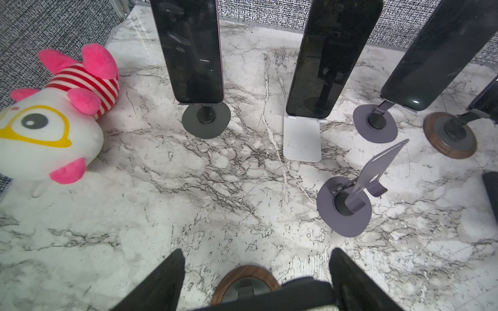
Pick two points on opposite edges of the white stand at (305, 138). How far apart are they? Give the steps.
Physical size ≈ 6.5 cm
Edges: (283, 135), (320, 141)
Size in pixels = √((320 − 283)² + (141 − 135)²) = 37 px
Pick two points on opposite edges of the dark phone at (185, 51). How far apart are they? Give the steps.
Physical size ≈ 7.1 cm
Edges: (163, 53), (220, 49)
Size in pixels = √((220 − 163)² + (53 − 49)²) = 57 px
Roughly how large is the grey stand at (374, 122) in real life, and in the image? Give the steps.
Physical size ≈ 7.9 cm
Edges: (372, 104), (378, 143)
Size in pixels = √((378 − 372)² + (143 − 104)²) = 39 px
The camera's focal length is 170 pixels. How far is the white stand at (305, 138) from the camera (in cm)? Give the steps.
Depth = focal length × physical size / size in pixels = 170 × 6.5 / 37 = 29.9 cm
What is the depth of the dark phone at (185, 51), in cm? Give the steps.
Depth = focal length × physical size / size in pixels = 170 × 7.1 / 57 = 21.2 cm
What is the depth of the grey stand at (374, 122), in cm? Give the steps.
Depth = focal length × physical size / size in pixels = 170 × 7.9 / 39 = 34.4 cm
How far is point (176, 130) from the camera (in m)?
0.305
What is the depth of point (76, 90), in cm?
23.1
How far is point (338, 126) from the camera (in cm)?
32.8
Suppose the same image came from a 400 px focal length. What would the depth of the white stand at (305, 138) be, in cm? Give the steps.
Depth = focal length × physical size / size in pixels = 400 × 6.5 / 37 = 70.3 cm
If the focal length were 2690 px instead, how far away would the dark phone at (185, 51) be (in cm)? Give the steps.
Depth = focal length × physical size / size in pixels = 2690 × 7.1 / 57 = 335.1 cm
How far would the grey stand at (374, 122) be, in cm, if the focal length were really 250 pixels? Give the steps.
Depth = focal length × physical size / size in pixels = 250 × 7.9 / 39 = 50.6 cm
